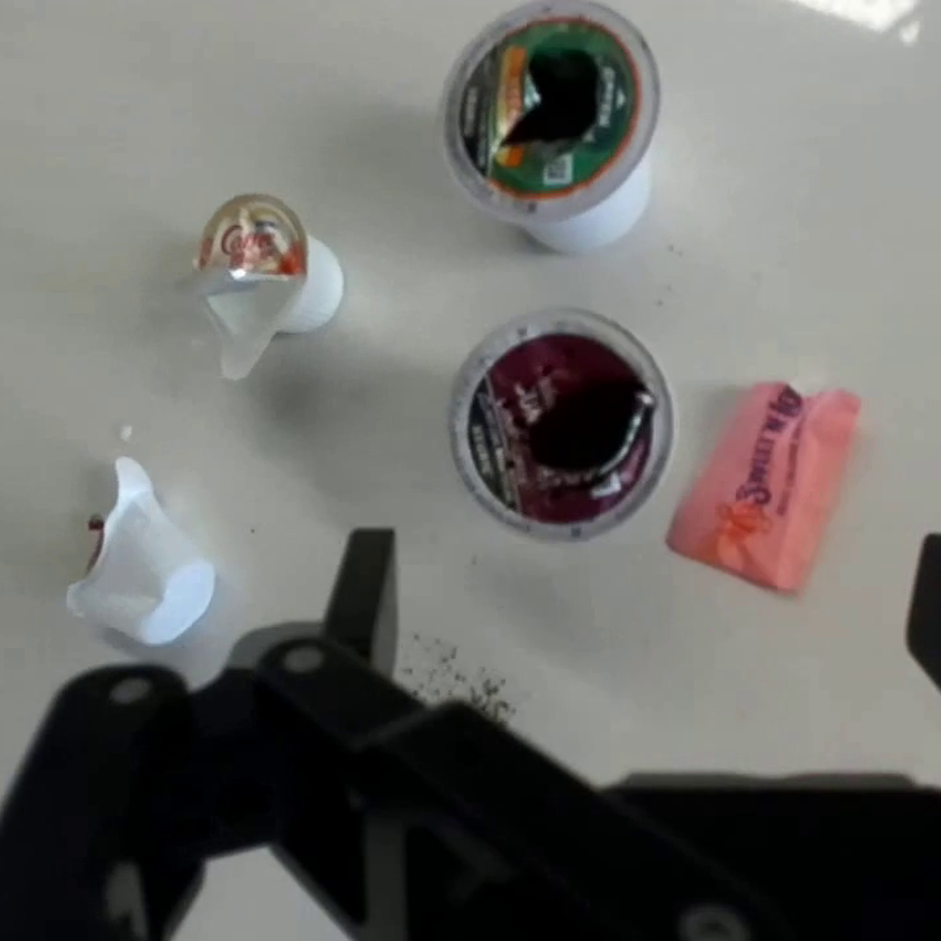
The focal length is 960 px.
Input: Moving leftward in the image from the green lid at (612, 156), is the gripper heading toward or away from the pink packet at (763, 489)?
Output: away from
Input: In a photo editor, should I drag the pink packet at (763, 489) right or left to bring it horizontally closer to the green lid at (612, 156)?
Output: left
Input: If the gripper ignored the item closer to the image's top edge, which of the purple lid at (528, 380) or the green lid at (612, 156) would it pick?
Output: the purple lid
